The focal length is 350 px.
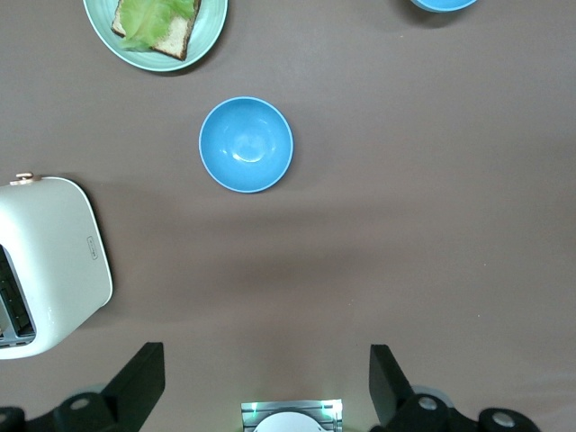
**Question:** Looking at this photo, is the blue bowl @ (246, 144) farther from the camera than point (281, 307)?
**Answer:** No.

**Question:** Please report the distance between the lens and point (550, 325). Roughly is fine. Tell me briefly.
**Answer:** It's 63cm away.

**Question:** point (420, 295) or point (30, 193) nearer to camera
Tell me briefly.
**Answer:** That's point (30, 193).

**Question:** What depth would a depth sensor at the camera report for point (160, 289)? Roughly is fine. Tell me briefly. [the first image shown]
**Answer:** Around 61cm.

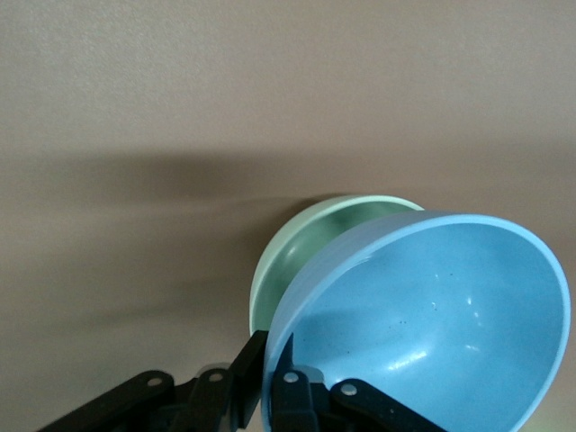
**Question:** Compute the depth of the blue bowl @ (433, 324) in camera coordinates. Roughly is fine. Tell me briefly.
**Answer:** Roughly 17cm from the viewpoint.

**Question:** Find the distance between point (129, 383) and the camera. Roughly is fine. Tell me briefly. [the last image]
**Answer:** Around 11cm.

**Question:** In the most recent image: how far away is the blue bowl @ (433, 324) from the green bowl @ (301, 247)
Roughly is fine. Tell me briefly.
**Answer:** Estimated: 9cm.

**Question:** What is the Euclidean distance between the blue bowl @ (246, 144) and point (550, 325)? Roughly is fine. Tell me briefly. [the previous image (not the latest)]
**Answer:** Around 63cm, point to point.

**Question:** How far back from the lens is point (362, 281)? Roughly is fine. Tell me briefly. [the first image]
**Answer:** 61cm or so.

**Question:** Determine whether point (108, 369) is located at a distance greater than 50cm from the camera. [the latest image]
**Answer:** No.

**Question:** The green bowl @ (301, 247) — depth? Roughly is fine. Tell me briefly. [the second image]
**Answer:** It's about 23cm away.

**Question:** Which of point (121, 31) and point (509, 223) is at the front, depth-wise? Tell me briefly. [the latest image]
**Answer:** Point (509, 223), I think.

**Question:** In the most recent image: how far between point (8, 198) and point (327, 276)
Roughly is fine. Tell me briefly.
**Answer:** I get 18cm.

